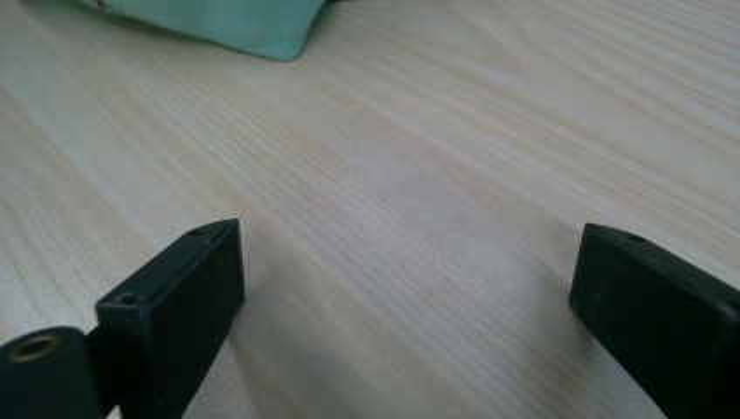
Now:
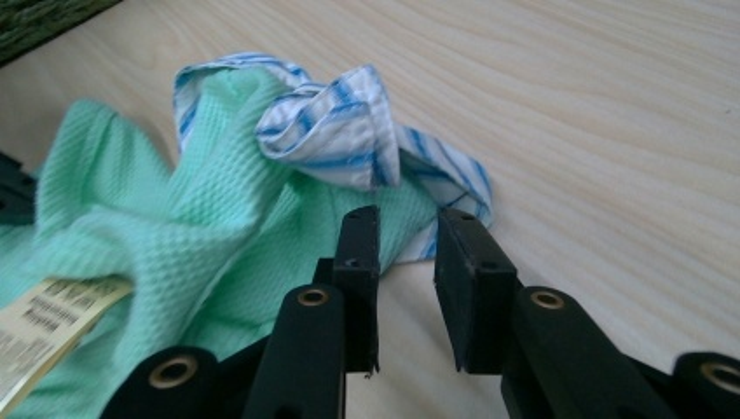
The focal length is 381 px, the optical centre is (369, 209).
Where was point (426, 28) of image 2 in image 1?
out of view
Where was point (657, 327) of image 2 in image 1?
[645, 31]
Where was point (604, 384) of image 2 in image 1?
on the gripper
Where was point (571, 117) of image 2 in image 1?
out of view
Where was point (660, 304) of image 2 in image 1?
[646, 19]
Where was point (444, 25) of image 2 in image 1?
out of view
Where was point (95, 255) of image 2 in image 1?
out of view
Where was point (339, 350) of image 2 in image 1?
on the gripper
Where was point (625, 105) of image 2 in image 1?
out of view
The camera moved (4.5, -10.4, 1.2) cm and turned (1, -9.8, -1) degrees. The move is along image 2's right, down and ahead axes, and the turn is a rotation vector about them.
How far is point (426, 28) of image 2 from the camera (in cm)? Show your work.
In image 1: out of view, so can't triangulate
Depth by eye ≈ 20.5 cm
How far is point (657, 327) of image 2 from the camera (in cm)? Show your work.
In image 1: (645, 31)
Lens distortion: small
Corrected for the turn = (645, 31) rotated by (-1, 9.8, 1) degrees = (760, 18)
Shift in y = 18 − 327 = -309 px
Pixels from centre = 18 − 209 = -191 px
Depth = (focal length × move down − pixels from centre × move ahead) / shift = (381 × (-10.4) − (-191) × 1.2) / (-309) = (-3962.4 − (-229.2)) / (-309) = -3733.2 / (-309) = 12.1 cm
